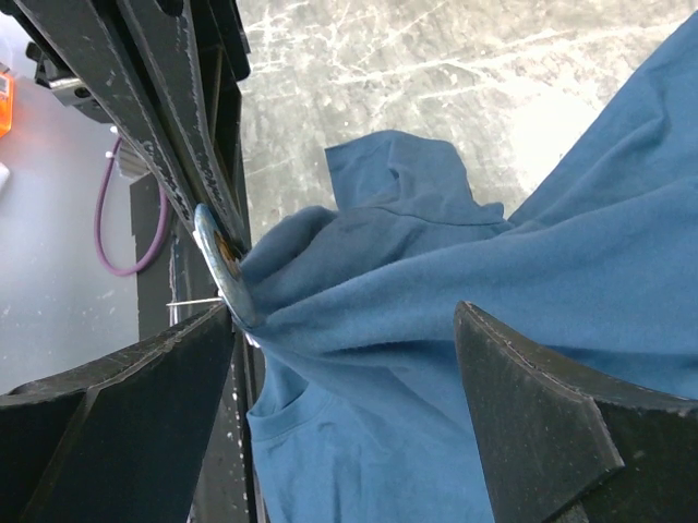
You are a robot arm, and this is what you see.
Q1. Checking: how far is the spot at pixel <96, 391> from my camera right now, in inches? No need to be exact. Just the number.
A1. 3

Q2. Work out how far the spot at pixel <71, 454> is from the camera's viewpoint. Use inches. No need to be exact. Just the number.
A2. 3

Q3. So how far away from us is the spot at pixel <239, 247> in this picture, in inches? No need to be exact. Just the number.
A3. 6

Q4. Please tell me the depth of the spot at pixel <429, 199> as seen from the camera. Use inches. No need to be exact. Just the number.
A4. 11

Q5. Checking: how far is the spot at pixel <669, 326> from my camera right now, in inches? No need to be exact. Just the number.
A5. 9

